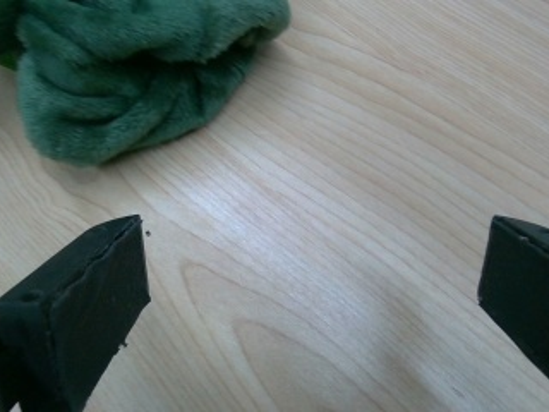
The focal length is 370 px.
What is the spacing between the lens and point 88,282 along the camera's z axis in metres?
0.07

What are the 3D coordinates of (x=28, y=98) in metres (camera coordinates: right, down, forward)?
(-0.083, -0.036, 0.127)

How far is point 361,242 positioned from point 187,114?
0.273 feet

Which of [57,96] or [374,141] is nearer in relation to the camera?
[57,96]

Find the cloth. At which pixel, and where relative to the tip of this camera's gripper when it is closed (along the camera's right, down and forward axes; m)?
[115,69], offset (-0.065, -0.053, 0.016)

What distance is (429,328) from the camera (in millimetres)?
125

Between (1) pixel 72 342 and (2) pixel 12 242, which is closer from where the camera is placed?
(1) pixel 72 342

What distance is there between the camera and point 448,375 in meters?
0.12

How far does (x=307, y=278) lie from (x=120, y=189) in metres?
0.08

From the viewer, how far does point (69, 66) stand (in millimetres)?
122

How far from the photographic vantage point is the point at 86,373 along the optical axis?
0.07m

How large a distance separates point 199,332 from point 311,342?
37mm

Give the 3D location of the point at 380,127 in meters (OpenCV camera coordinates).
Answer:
(0.045, -0.033, 0.159)

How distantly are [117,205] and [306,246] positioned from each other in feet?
0.24

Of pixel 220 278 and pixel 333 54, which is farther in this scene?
pixel 333 54

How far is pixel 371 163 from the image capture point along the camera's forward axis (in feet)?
0.50

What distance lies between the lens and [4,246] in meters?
0.14

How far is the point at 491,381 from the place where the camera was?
11.8 centimetres
